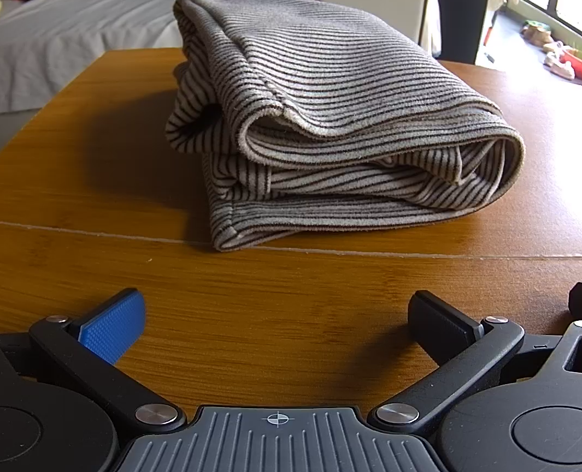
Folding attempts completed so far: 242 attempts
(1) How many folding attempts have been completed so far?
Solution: 242 attempts
(2) What distance separates the wooden table at (56, 262) from the camera?
Solution: 16.9 cm
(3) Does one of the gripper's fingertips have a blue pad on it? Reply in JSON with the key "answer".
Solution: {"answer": "yes"}
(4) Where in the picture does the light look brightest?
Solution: The light is brightest towards the upper right, where it shines on the table.
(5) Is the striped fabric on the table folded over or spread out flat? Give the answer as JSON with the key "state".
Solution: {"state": "folded over"}
